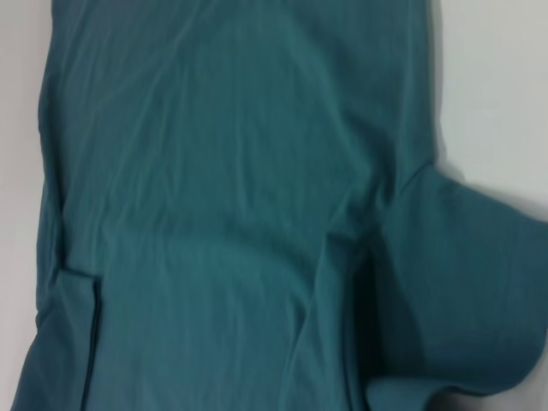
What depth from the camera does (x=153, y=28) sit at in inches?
20.96

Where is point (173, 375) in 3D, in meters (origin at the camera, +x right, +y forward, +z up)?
(-0.077, 0.382, -0.123)

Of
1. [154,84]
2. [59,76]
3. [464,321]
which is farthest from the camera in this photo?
[59,76]

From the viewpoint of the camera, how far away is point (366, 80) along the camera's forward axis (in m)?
0.318

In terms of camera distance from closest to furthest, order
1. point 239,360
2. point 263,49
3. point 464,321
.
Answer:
point 464,321, point 239,360, point 263,49

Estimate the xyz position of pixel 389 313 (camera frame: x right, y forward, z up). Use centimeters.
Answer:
(5.7, 27.1, -5.6)

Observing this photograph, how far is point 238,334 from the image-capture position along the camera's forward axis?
1.134 feet

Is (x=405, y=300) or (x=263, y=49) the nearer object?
(x=405, y=300)

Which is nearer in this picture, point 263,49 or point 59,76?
point 263,49

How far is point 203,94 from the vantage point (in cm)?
44.1

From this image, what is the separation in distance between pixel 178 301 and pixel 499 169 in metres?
0.251

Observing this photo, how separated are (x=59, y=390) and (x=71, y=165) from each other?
244mm

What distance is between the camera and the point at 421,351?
25.6 cm

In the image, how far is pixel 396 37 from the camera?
1.018 ft

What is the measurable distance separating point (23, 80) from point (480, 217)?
742mm

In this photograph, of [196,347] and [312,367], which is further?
[196,347]

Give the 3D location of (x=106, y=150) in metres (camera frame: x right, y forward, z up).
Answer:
(-0.179, 0.541, 0.059)

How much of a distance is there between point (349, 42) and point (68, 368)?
380 mm

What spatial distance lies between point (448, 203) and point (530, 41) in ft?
0.285

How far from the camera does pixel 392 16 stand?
1.039 feet

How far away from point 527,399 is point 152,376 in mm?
272

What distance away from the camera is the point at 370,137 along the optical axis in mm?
305

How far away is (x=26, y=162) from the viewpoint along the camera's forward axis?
695 mm
